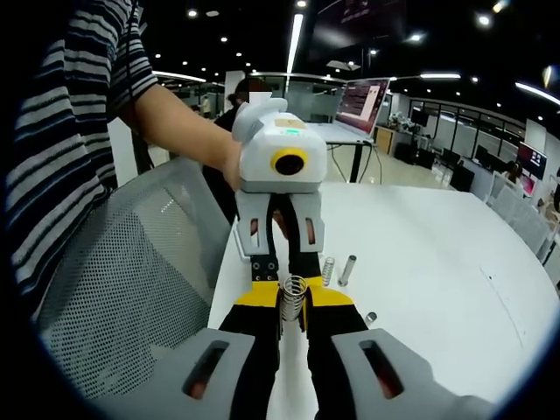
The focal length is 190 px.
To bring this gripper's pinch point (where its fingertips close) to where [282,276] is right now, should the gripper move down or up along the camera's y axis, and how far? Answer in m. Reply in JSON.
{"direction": "down", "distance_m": 0.044}

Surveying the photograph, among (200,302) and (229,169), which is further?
(200,302)

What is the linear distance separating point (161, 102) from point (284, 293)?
0.32 metres

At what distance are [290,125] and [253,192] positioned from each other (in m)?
0.07

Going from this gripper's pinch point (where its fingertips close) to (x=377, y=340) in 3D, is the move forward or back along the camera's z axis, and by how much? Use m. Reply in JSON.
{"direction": "back", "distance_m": 0.078}

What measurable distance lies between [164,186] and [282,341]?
27.0 cm

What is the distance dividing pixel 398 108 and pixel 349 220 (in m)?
5.94

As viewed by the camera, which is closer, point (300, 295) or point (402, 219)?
point (300, 295)

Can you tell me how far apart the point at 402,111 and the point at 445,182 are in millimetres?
2636

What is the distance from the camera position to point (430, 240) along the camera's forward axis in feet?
1.16

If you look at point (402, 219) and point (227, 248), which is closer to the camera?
point (227, 248)

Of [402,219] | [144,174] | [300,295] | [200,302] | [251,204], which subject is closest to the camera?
[300,295]

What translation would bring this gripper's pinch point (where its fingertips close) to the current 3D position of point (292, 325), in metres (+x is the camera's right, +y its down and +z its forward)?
(0.003, 0.087, 0.077)

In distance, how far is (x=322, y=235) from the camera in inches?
6.50

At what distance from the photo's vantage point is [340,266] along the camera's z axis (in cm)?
29.6

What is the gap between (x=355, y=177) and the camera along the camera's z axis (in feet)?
2.83

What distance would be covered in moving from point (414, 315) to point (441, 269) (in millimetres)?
151

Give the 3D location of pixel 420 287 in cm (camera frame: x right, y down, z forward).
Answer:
(23.3, 13.9, 24.1)

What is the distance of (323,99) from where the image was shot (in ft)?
15.09

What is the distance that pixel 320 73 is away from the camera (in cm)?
446.8

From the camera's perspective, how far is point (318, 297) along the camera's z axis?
0.307 ft

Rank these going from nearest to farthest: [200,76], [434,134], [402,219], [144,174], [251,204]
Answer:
[251,204], [144,174], [402,219], [434,134], [200,76]

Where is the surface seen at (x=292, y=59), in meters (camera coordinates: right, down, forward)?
(0.157, -4.120, 3.961)

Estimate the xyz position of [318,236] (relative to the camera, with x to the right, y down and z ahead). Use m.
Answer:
(0.028, 0.026, 0.164)

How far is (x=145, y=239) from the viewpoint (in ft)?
0.61

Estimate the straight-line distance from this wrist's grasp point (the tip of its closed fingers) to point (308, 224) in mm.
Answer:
65

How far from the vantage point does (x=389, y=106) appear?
439.7 centimetres
